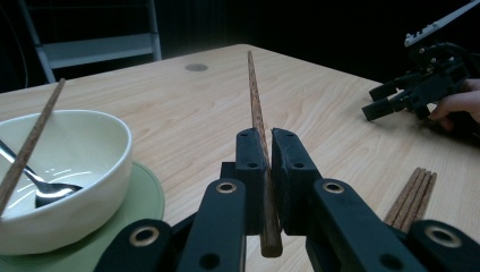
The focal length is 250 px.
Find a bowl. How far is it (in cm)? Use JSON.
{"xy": [80, 155], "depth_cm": 22.5}
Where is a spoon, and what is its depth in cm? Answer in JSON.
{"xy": [52, 192], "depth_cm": 18.8}
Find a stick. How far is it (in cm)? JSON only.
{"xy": [271, 239], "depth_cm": 7.6}
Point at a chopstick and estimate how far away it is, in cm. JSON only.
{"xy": [409, 206], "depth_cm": 24.0}
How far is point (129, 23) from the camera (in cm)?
173.7
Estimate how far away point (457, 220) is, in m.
0.234
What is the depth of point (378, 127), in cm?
37.4
